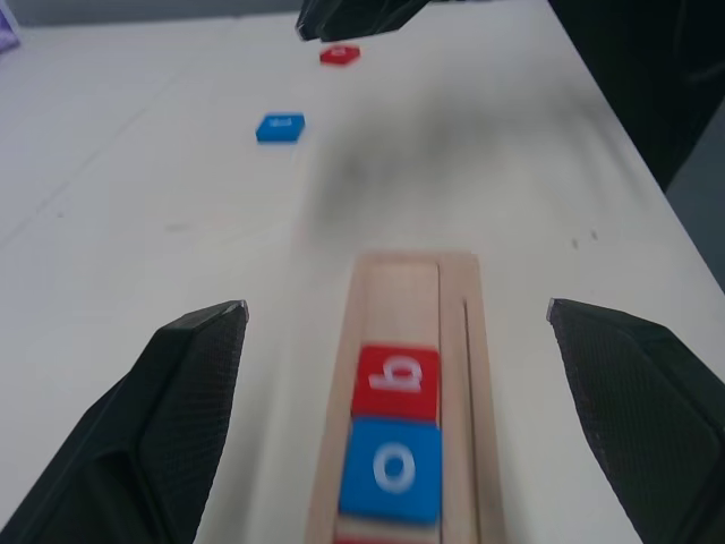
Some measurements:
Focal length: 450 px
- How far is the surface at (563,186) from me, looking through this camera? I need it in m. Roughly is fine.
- 0.26m
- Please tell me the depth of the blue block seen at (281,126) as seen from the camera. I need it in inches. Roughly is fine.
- 13in
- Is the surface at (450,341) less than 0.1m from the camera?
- No
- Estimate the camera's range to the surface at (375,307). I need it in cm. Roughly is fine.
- 20cm
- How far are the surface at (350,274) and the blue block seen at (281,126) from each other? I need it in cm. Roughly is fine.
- 16cm
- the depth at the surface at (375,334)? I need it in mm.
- 188mm
